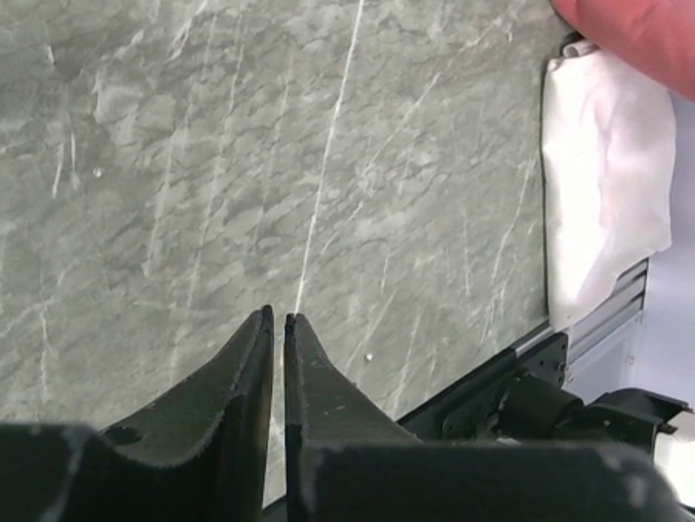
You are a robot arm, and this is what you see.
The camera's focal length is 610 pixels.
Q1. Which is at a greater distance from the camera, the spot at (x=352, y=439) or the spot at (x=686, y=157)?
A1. the spot at (x=686, y=157)

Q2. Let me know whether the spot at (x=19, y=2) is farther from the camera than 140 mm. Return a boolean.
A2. true

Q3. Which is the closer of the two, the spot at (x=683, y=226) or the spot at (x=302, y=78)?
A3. the spot at (x=302, y=78)

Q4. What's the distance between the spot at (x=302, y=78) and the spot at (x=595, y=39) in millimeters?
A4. about 274 mm

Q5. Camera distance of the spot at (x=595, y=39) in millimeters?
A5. about 489 mm

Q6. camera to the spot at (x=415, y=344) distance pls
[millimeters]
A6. about 486 mm

